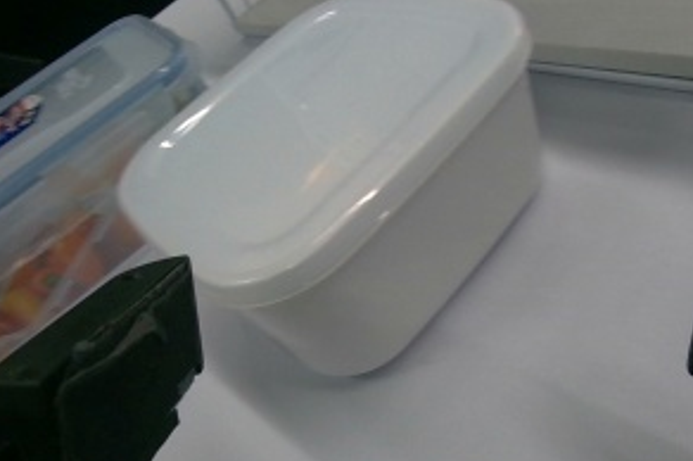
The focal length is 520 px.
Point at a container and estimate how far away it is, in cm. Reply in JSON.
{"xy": [326, 241], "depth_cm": 12.5}
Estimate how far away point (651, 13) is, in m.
0.21
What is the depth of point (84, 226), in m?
0.23
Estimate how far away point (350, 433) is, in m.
0.16
